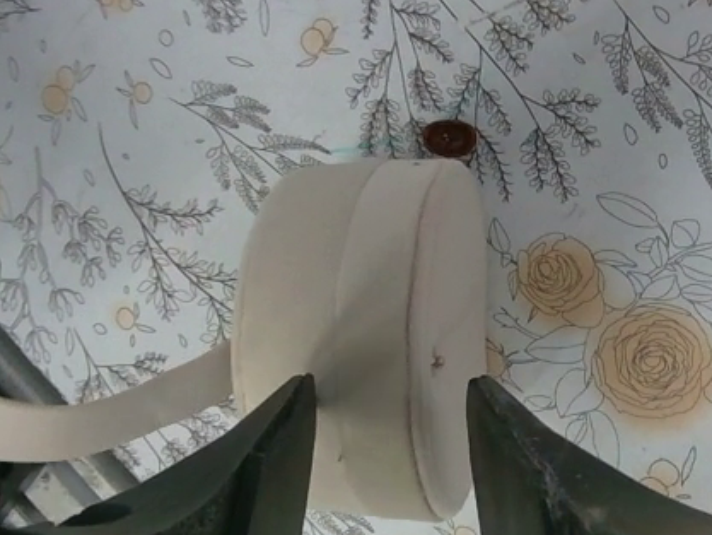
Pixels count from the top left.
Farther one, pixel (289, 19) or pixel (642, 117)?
Pixel (289, 19) is further away.
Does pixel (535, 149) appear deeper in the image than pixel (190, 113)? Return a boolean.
False
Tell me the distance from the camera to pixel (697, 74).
20.2 cm from the camera.
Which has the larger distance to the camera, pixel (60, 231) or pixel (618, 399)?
I'd go with pixel (60, 231).
